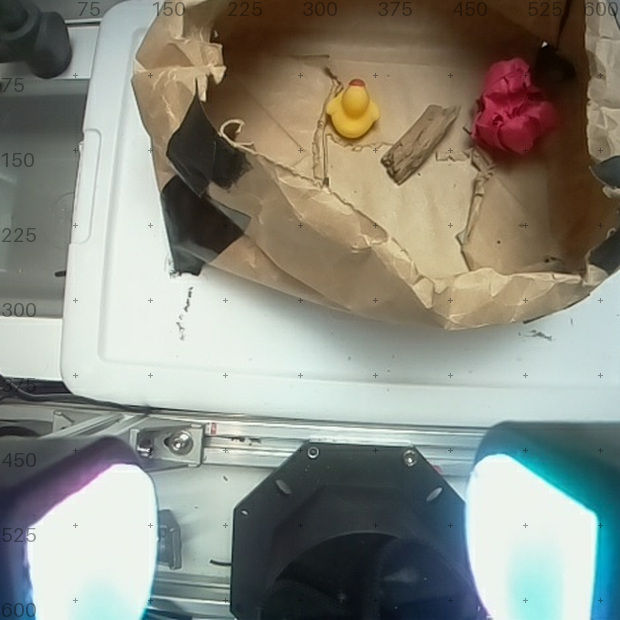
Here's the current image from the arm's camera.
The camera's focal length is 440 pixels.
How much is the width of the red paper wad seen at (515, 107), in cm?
~4.8 centimetres
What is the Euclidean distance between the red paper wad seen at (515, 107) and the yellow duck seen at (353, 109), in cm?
~10.0 centimetres
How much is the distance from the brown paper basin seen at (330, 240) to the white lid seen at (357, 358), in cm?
~13.1 centimetres
